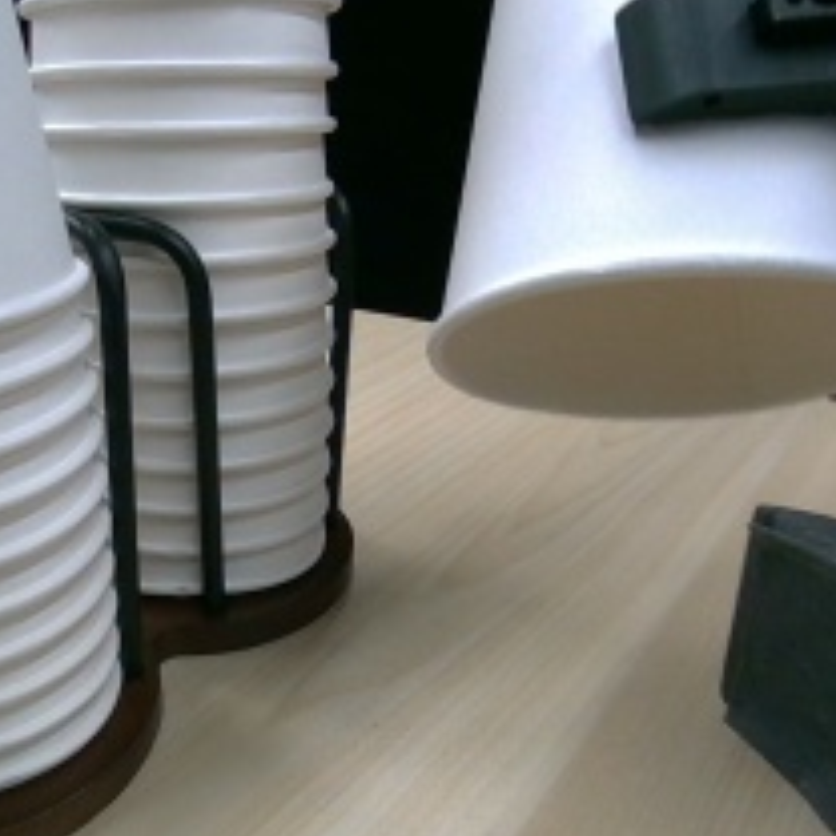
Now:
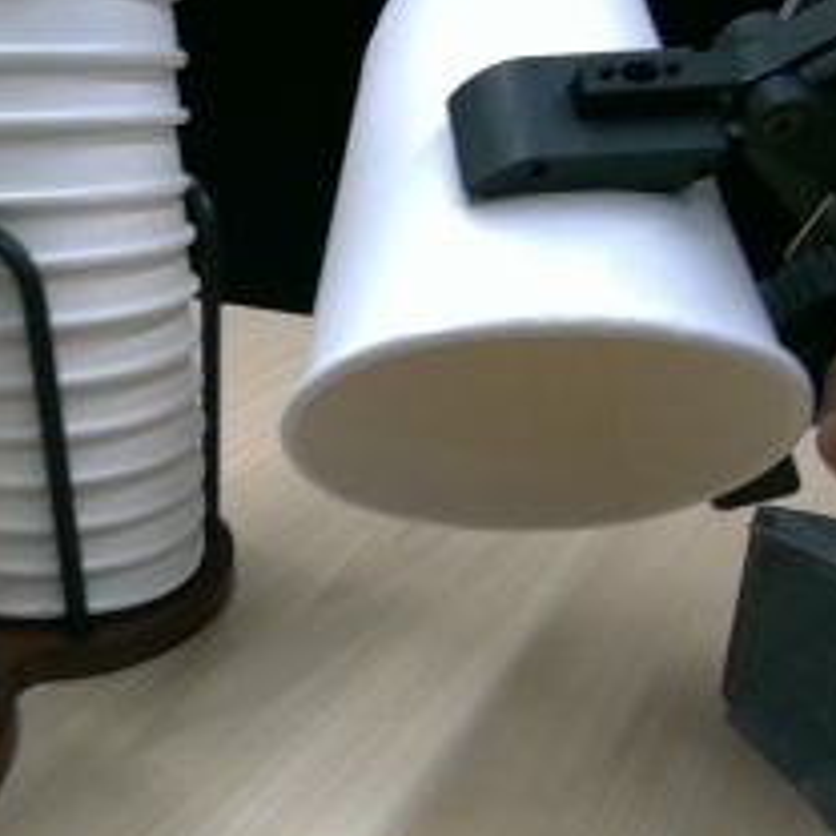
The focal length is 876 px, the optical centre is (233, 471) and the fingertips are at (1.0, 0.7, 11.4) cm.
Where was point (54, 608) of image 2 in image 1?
[191, 587]
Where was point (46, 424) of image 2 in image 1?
[200, 412]
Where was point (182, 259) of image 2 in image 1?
[322, 262]
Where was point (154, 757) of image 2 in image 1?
[293, 728]
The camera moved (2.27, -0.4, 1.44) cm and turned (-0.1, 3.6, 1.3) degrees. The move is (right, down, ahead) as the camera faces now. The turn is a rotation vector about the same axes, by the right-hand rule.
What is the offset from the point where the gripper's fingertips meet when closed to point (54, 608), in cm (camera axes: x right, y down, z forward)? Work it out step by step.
In image 1: (191, 587)
Lens distortion: small
Without the rotation = (191, 587) rotated by (0.1, -3.6, -1.3) degrees = (138, 588)
Parallax in x = 138 - 54 = 84 px
Pixels from centre = 138 - 233 = -95 px
Depth = (focal length · move right - pixels from centre · move ahead) / parallax = (876 · 2.27 - (-95) · 1.44) / 84 = (1988.52 - (-136.8)) / 84 = 2125.32 / 84 = 25.3 cm
Right of the camera = (x - centre x) · depth / focal length = (54 - 233) · 25.3 / 876 = -5.2 cm
Down from the camera = (y - centre y) · depth / focal length = (608 - 471) · 25.3 / 876 = 4.0 cm
From the fingertips = (right, down, depth) - fingertips = (-5.2, 4.0, 25.3) - (1.0, 0.7, 11.4) = (-6.2, 3.3, 13.9) cm
If I closed now, would that point be between the fingertips? no
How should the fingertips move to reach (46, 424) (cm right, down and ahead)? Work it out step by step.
In image 1: (200, 412)
Lens distortion: small
Without the rotation = (200, 412) rotated by (0.1, -3.6, -1.3) degrees = (143, 412)
Parallax in x = 143 - 46 = 97 px
Pixels from centre = 143 - 233 = -90 px
Depth = (focal length · move right - pixels from centre · move ahead) / parallax = (876 · 2.27 - (-90) · 1.44) / 97 = (1988.52 - (-129.6)) / 97 = 2118.12 / 97 = 21.8 cm
Right of the camera = (x - centre x) · depth / focal length = (46 - 233) · 21.8 / 876 = -4.7 cm
Down from the camera = (y - centre y) · depth / focal length = (424 - 471) · 21.8 / 876 = -1.2 cm
From the fingertips = (right, down, depth) - fingertips = (-4.7, -1.2, 21.8) - (1.0, 0.7, 11.4) = (-5.7, -1.9, 10.4) cm
If I closed now, would that point be between the fingertips? no
